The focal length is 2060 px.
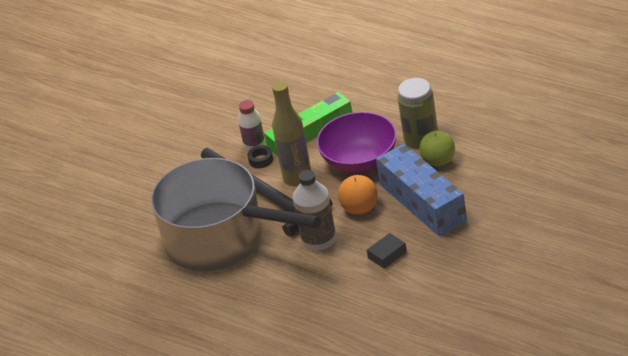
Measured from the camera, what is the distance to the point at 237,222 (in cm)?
388.2

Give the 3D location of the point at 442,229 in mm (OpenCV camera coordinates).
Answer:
(243, 97, 3907)

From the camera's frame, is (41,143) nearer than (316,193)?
No

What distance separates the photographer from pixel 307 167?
4.069 m

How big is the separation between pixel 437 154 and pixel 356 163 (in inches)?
6.25

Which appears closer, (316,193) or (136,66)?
(316,193)

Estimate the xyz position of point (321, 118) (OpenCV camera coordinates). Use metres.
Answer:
(0.014, -0.121, 4.171)

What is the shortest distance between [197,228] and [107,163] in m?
0.434

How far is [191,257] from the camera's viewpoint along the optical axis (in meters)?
3.917

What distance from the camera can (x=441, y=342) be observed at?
3702 mm

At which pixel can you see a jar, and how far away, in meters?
(416, 110), 4.048 meters

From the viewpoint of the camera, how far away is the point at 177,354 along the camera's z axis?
3774mm

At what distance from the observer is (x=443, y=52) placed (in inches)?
170.89

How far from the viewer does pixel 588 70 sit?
4.225 metres

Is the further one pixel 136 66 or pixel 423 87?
pixel 136 66

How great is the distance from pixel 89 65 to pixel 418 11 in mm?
722

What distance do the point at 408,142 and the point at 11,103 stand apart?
0.896 meters

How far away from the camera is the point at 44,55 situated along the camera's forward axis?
178.53 inches
